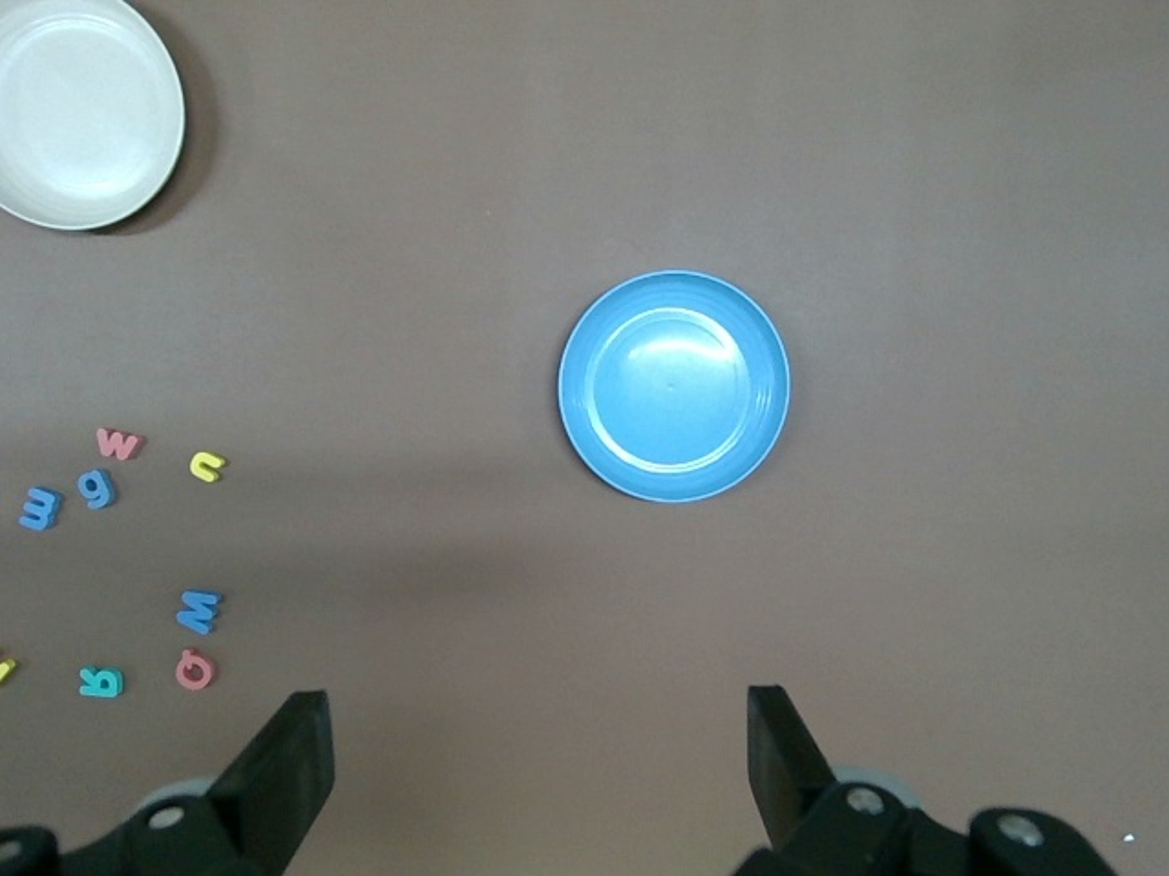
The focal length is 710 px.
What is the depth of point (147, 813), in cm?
10.3
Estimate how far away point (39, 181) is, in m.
0.599
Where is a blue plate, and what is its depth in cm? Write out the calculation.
Pixel: (676, 384)
Edge pixels: (559, 385), (788, 385)
Size in the image = 788 - 559 = 229 px
Real size ≈ 19.5 cm
Depth = focal length * real size / size in the image = 710 * 19.5 / 229 = 60.5 cm
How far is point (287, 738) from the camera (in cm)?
12.8
